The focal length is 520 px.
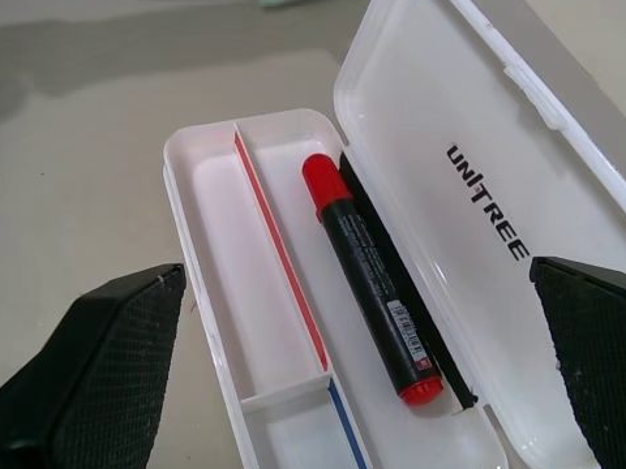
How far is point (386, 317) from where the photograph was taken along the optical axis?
0.655 feet

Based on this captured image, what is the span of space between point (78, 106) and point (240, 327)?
0.159m

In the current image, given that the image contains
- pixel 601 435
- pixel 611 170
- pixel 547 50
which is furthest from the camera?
pixel 547 50

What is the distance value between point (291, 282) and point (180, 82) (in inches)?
5.74

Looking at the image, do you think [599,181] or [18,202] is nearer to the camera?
[599,181]

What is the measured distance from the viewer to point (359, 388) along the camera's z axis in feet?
0.646

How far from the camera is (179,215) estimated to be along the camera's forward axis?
226 millimetres

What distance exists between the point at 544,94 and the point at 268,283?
5.00 inches

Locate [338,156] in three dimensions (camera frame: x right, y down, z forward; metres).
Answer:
(0.013, -0.038, 0.254)

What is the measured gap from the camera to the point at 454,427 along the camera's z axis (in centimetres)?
19.1

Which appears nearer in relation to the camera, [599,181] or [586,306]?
[586,306]

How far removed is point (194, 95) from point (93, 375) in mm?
245

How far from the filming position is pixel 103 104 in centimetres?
27.8

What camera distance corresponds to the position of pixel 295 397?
193mm

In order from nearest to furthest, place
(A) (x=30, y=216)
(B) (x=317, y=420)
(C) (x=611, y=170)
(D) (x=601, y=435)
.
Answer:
1. (D) (x=601, y=435)
2. (C) (x=611, y=170)
3. (B) (x=317, y=420)
4. (A) (x=30, y=216)

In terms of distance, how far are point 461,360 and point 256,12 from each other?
25.5 centimetres

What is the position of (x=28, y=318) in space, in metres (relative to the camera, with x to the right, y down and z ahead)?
(-0.114, 0.034, 0.206)

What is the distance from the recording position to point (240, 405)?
18.5 cm

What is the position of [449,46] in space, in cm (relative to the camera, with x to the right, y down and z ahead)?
(5.3, -7.3, 19.7)

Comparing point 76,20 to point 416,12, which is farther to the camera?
point 76,20

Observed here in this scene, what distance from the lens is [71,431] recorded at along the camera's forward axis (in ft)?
0.192

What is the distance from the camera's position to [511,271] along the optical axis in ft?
0.592

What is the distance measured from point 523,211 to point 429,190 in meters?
0.047
